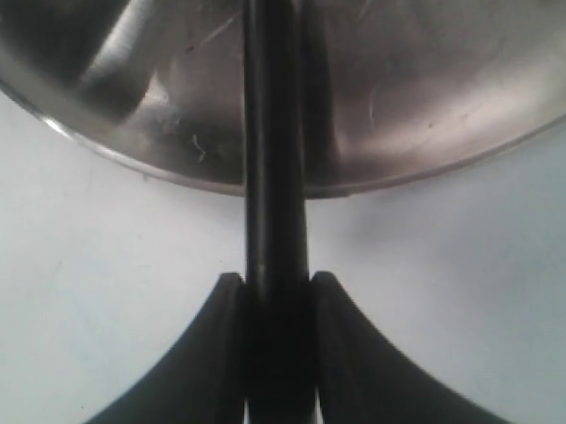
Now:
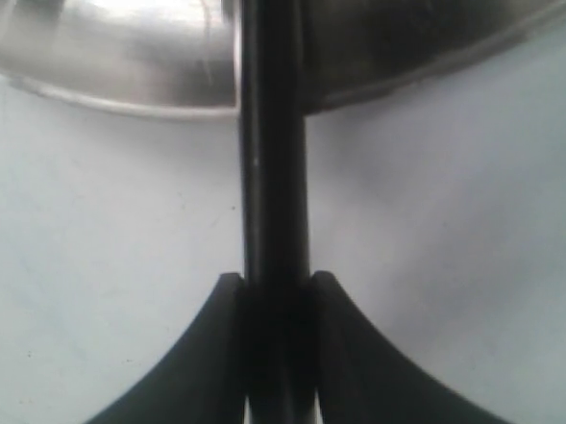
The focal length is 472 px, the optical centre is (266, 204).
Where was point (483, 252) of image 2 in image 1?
[466, 315]
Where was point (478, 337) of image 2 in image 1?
[469, 391]
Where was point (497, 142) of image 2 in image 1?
[468, 226]
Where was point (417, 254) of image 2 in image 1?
[412, 317]
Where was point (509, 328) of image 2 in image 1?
[494, 382]
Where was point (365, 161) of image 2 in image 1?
[365, 241]
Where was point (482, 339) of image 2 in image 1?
[473, 392]
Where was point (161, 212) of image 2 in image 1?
[200, 283]
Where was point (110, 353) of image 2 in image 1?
hidden
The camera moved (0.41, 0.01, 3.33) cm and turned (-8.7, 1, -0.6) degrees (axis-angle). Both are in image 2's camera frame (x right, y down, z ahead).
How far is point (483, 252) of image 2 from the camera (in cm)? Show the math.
In image 1: (466, 315)
Lens distortion: small
With the camera's turn undone = (466, 315) rotated by (8.7, -1, 0.6) degrees = (451, 243)
Shift in x = 451 - 483 = -32 px
Pixels from centre = 451 - 266 = 185 px
Depth = (focal length × move right - pixels from centre × move ahead) / shift = (472 × 0.41 - 185 × 3.33) / (-32) = (193.52 - 616.05) / (-32) = -422.53 / (-32) = 13.2 cm
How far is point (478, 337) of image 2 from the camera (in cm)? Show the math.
In image 1: (469, 391)
Lens distortion: small
With the camera's turn undone = (469, 391) rotated by (8.7, -1, 0.6) degrees = (449, 313)
Shift in x = 449 - 478 = -29 px
Pixels from centre = 449 - 266 = 183 px
Depth = (focal length × move right - pixels from centre × move ahead) / shift = (472 × 0.41 - 183 × 3.33) / (-29) = (193.52 - 609.39) / (-29) = -415.87 / (-29) = 14.3 cm
